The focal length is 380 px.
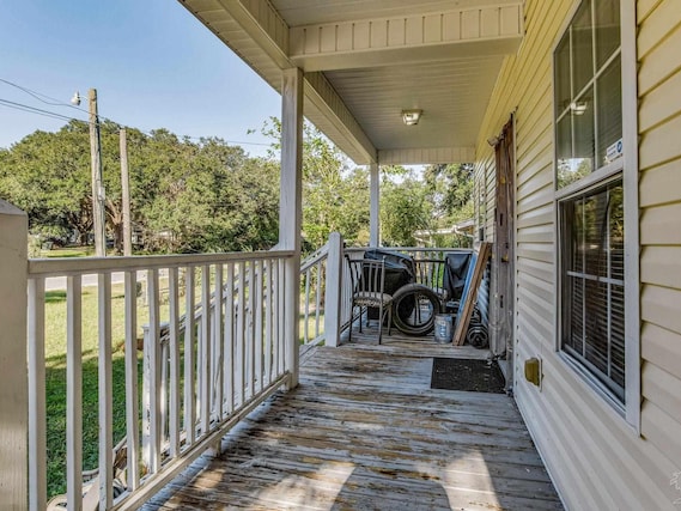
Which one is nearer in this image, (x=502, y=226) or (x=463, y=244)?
(x=502, y=226)

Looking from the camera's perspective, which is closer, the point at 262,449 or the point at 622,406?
the point at 622,406

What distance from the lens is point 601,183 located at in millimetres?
1377

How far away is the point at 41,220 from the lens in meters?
6.06

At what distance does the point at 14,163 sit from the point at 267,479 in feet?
31.2

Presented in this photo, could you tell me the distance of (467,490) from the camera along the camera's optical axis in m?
1.77

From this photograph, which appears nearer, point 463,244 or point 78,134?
point 78,134

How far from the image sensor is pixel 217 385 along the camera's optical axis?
217 centimetres

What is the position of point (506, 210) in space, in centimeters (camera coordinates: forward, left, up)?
(324, -145, 39)

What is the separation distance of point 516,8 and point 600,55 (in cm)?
129

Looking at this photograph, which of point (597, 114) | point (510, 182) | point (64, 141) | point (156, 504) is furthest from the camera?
point (64, 141)

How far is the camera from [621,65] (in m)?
1.18

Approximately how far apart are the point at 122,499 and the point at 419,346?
323 centimetres

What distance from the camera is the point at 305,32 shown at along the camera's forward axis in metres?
2.76

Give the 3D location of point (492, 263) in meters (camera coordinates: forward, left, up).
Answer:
(3.86, -1.58, -0.09)

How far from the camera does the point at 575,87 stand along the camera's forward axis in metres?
1.69

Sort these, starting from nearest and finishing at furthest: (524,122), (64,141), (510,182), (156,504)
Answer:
(156,504)
(524,122)
(510,182)
(64,141)

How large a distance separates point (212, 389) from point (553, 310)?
6.25ft

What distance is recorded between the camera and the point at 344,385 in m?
3.08

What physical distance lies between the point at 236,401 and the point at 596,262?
2080 millimetres

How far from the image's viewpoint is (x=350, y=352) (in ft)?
13.1

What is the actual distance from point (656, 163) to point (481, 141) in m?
4.88

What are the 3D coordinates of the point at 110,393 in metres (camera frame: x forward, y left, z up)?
(1.46, 0.86, -0.52)
